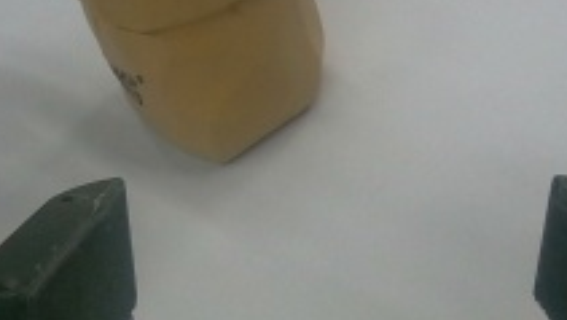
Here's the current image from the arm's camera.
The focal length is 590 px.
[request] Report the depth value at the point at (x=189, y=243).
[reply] 18.7cm
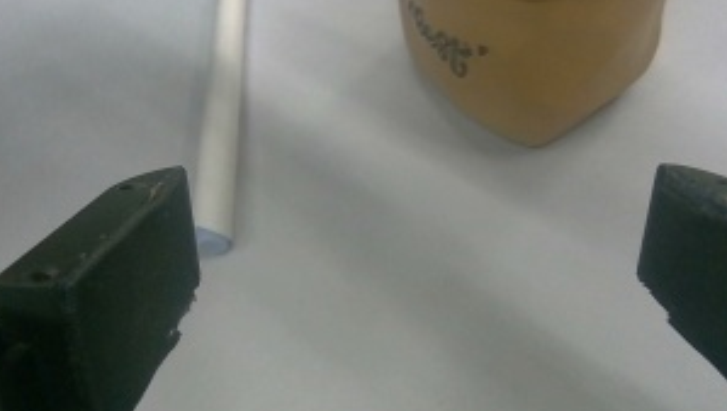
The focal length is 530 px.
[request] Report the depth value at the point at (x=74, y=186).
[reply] 19.5cm
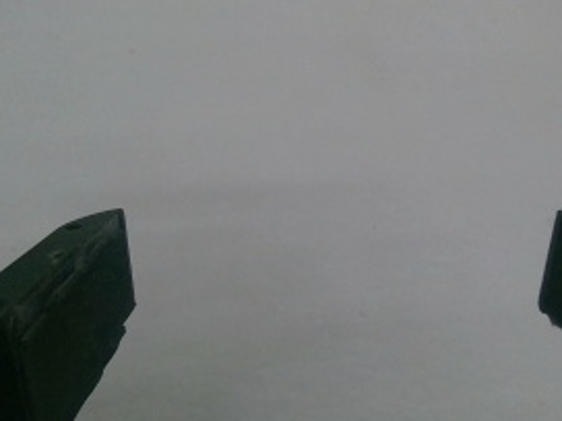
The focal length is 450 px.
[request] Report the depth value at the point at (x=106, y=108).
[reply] 19.3cm
